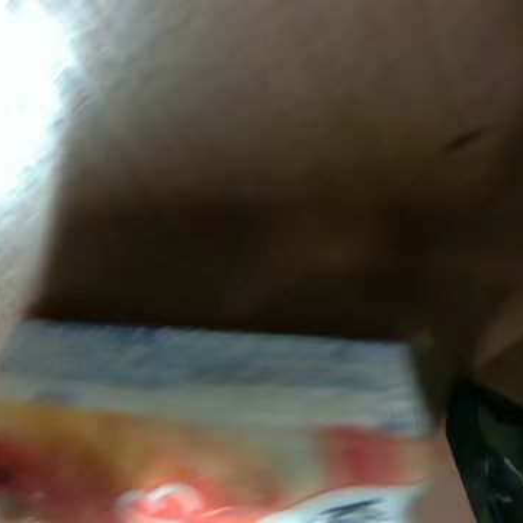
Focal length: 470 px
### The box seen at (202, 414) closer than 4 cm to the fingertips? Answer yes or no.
yes

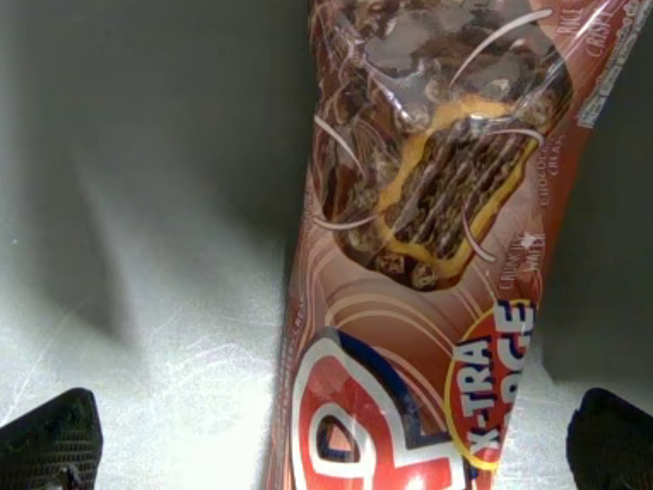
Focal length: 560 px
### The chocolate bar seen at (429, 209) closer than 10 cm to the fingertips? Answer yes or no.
yes

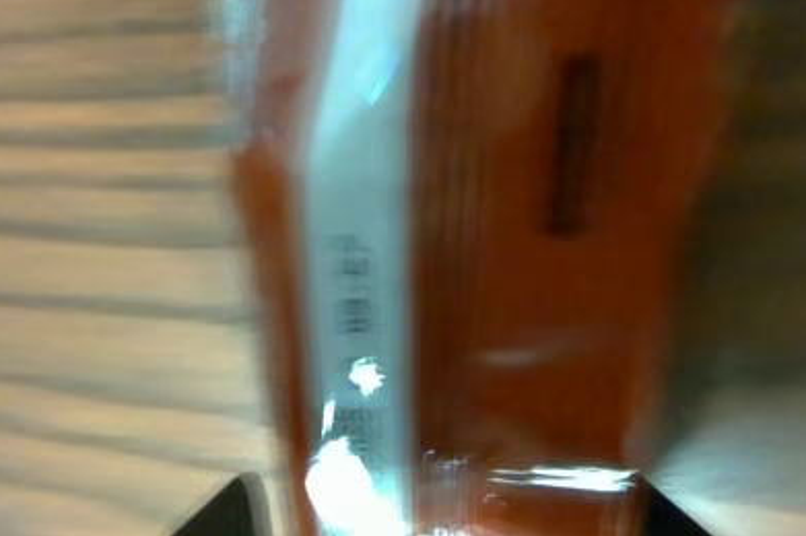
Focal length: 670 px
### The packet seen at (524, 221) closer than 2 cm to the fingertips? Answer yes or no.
no

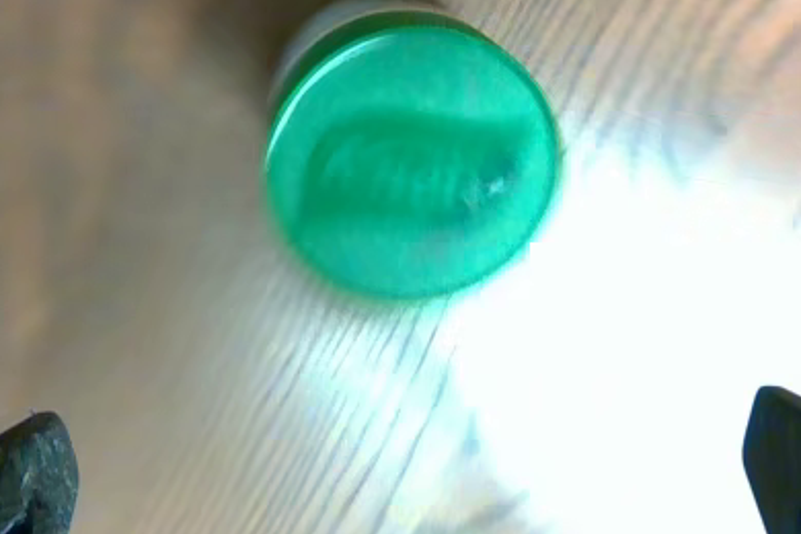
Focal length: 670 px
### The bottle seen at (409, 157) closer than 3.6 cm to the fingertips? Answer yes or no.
no

